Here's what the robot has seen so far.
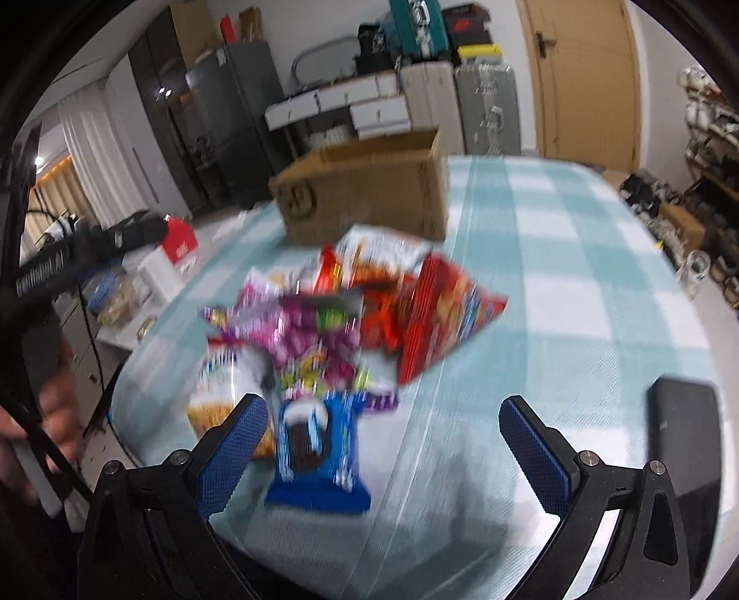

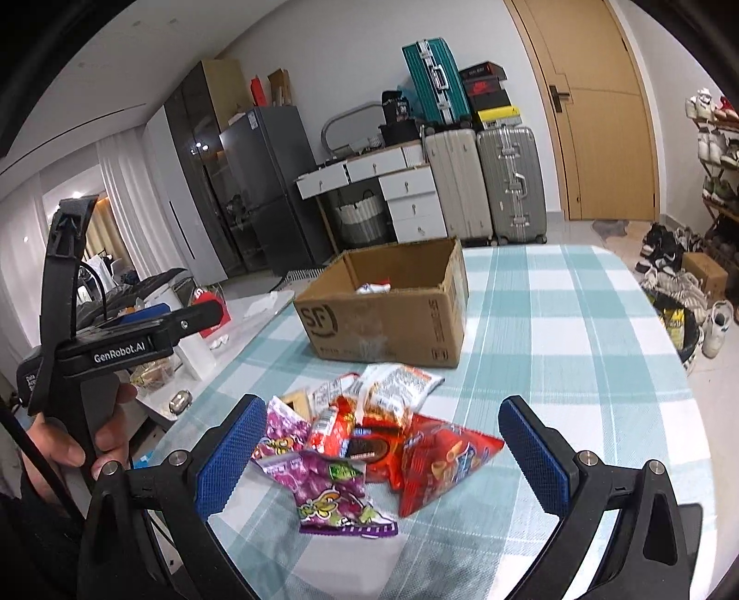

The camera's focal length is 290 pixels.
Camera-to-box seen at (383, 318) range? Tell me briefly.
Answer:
336 mm or so.
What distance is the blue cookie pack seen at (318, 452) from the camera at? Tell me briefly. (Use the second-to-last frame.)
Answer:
146 mm or so.
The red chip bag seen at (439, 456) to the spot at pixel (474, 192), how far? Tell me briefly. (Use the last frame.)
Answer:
My estimate is 1820 mm.
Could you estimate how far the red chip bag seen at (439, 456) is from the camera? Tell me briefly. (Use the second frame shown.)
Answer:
Somewhere near 184 mm.
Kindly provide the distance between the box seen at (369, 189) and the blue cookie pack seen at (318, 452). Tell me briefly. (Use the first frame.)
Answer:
Best guess: 270 mm.
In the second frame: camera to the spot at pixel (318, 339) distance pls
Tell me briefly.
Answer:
Looks like 415 mm.
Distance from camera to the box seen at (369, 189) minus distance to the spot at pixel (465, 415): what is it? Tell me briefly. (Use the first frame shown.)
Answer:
by 114 mm
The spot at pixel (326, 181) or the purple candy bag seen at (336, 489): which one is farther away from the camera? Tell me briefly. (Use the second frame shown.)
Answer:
That's the spot at pixel (326, 181).
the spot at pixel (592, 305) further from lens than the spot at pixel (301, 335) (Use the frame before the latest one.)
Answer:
Yep
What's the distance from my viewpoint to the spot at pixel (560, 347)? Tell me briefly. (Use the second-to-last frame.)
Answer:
I'd say 199 mm.
